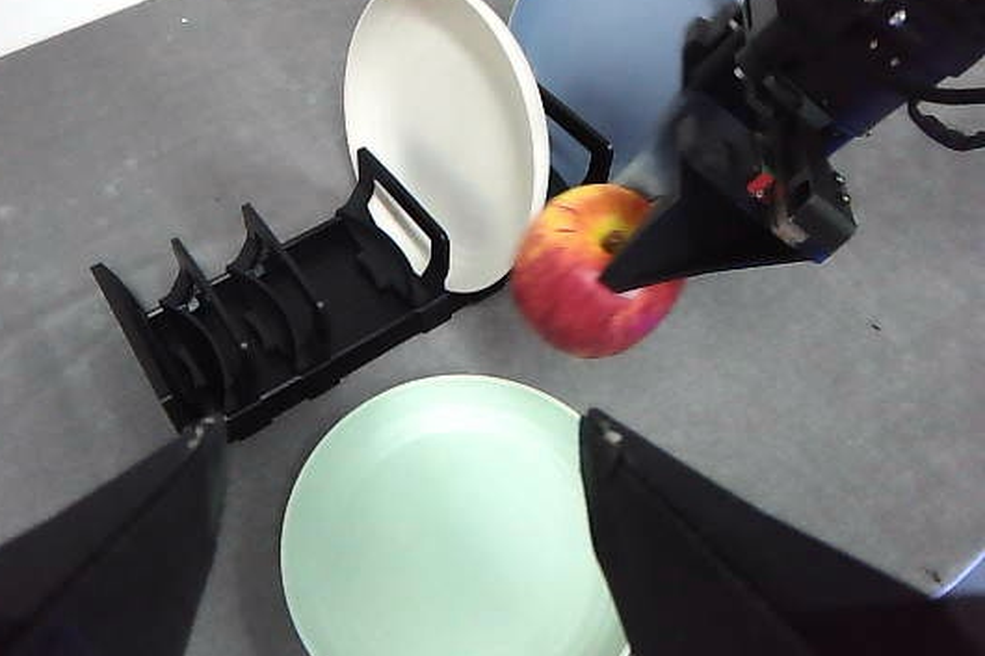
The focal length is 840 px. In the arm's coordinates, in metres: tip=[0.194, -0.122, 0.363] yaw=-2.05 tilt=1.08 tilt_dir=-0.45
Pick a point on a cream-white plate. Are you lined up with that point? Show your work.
Cream-white plate: pixel (445, 131)
Going straight down, the gripper lands: below the picture
Offset right in the picture ≈ 0.015 m
Offset up in the picture ≈ 0.368 m
Picture right, in the arm's axes = (cos(yaw), sin(yaw)) = (cos(-2.05), sin(-2.05)) = (-0.461, -0.887)
Picture up, in the arm's axes = (-sin(yaw), cos(yaw)) = (0.887, -0.461)
Move = offset right × picture right + offset up × picture up = 0.015 × (-0.461, -0.887) + 0.368 × (0.887, -0.461) = (0.320, -0.183) m
Goal = tip + move = (0.194, -0.122) + (0.320, -0.183) = (0.514, -0.305) m
Distance to move = √(0.320² + (-0.183)²) = 0.369 m
Lined up (within 0.02 m)? 0.369 ≥ 0.02, so no
